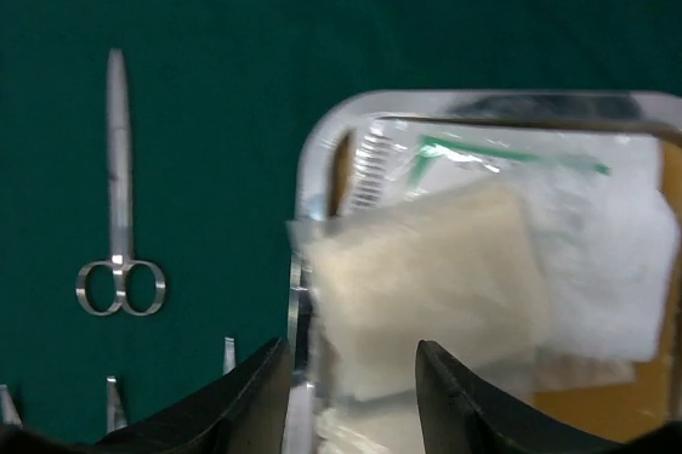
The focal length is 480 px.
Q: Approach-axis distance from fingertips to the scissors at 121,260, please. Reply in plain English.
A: Looks like 0.086 metres.
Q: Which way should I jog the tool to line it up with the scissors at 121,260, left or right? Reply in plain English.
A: It's left for the scissors at 121,260.
